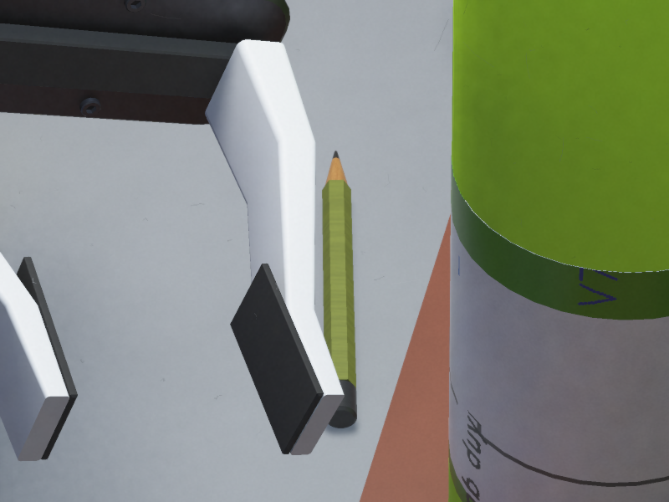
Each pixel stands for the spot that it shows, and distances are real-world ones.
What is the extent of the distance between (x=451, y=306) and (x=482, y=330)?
0.023 meters

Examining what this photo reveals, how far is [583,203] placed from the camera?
0.525 meters

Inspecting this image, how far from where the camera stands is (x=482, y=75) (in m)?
0.524

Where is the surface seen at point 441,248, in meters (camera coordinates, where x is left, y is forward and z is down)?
(-0.038, 0.777, -0.001)

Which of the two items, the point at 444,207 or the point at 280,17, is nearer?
the point at 280,17

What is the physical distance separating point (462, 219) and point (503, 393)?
0.051 meters

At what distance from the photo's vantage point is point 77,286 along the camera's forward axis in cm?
77.0

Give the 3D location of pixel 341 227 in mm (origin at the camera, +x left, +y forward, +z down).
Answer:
(-3, 774, -8)

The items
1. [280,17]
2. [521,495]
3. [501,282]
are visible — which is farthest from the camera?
[521,495]

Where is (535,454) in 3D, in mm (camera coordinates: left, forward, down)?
(-54, 590, 55)

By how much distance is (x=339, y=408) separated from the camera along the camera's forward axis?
70.8 centimetres

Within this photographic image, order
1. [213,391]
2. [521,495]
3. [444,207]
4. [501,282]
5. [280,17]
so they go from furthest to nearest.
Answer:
[444,207] > [213,391] > [521,495] > [501,282] > [280,17]

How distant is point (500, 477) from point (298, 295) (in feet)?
0.547

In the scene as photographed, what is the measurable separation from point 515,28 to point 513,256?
0.229ft

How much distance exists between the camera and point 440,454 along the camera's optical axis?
70.4 centimetres

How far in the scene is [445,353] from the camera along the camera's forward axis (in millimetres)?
738

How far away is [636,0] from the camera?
485mm

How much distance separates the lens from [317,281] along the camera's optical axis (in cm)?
76.8

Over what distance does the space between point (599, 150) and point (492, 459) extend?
12.4cm

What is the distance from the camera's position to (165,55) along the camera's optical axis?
0.506 m

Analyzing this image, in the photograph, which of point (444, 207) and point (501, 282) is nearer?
point (501, 282)

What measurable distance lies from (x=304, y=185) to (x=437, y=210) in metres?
0.314

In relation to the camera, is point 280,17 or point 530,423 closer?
point 280,17
